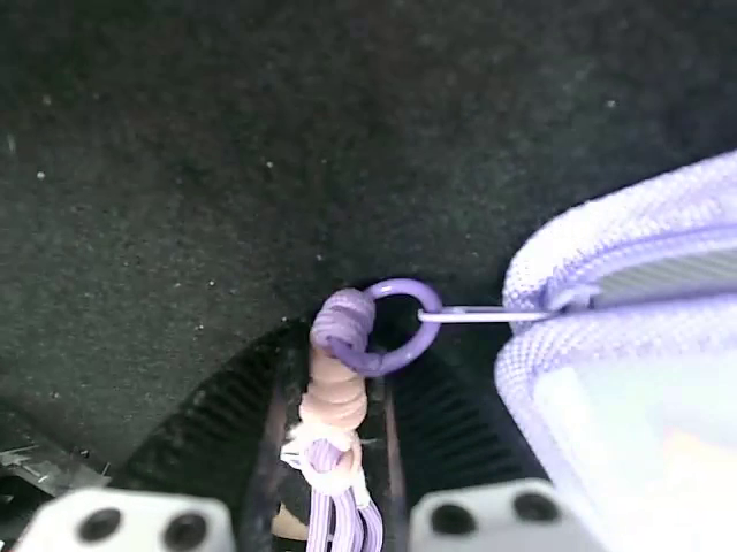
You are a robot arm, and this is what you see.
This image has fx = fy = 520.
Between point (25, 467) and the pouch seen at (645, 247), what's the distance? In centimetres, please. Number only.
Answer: 22.1
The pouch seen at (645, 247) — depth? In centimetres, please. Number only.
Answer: 9.7
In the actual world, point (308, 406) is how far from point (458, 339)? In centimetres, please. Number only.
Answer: 3.9
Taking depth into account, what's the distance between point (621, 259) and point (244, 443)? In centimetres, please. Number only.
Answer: 7.7
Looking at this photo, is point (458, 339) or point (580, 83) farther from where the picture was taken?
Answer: point (458, 339)
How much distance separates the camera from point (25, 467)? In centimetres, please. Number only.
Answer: 19.9
